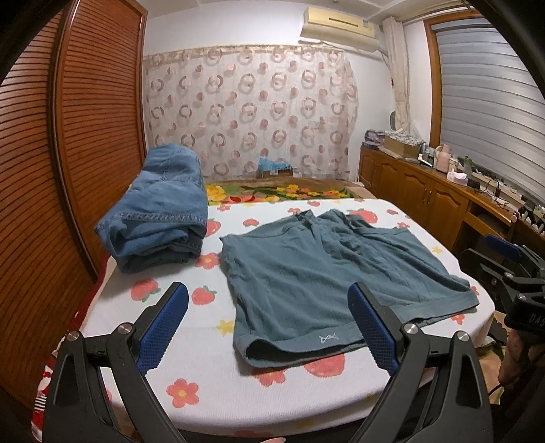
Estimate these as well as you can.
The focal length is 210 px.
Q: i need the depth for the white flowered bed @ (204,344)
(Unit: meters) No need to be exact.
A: 0.2 metres
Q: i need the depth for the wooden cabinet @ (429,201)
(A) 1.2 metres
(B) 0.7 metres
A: A
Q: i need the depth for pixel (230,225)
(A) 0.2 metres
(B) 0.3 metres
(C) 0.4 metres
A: C
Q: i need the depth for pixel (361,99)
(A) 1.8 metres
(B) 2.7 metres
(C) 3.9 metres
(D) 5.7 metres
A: A
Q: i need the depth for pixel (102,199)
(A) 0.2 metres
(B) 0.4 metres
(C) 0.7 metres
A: C
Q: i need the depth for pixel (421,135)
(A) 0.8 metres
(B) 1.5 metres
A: B
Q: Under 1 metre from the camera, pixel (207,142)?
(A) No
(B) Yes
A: A
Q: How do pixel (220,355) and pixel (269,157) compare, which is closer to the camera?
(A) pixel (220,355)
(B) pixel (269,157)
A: A
